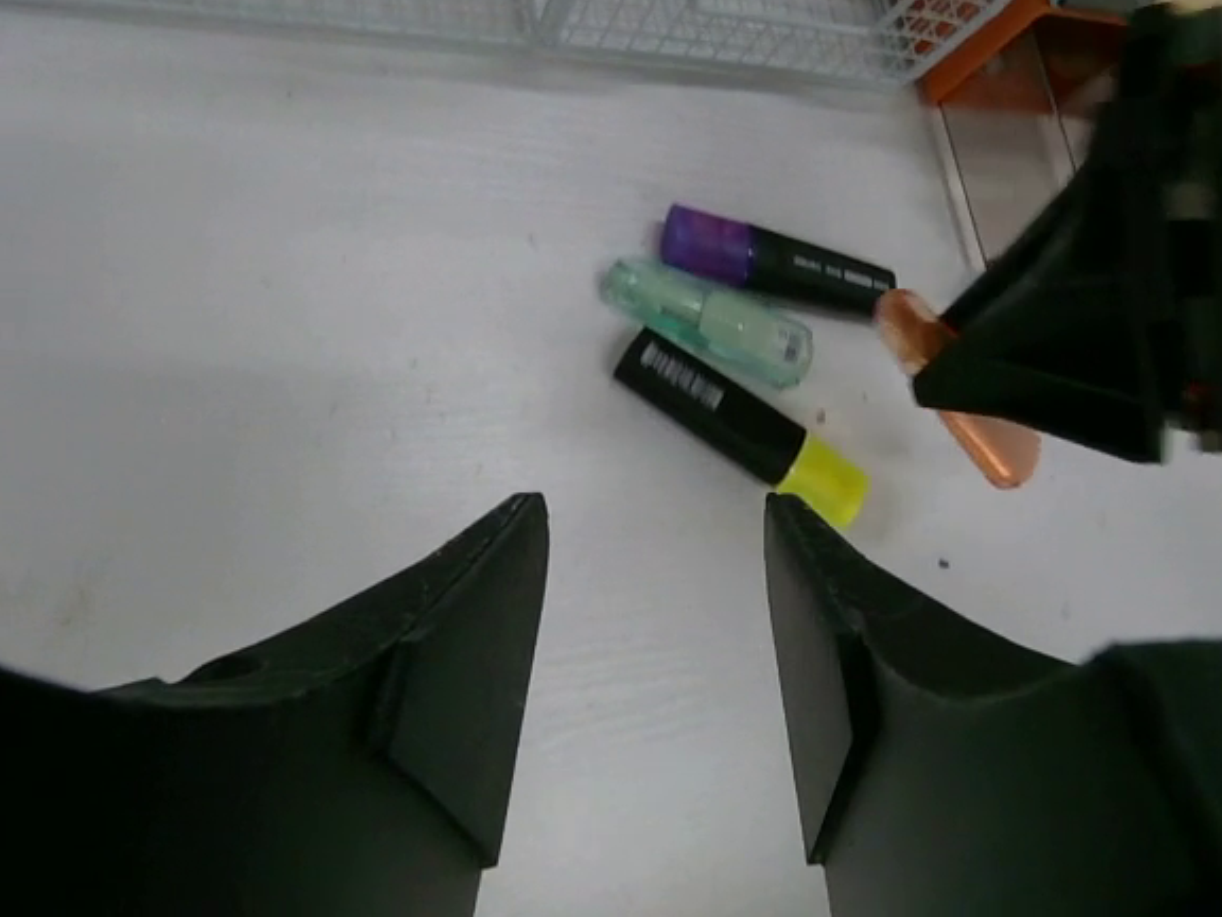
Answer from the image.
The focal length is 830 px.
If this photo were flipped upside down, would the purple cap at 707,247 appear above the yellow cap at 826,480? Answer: no
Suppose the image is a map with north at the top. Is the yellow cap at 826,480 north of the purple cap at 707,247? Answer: no
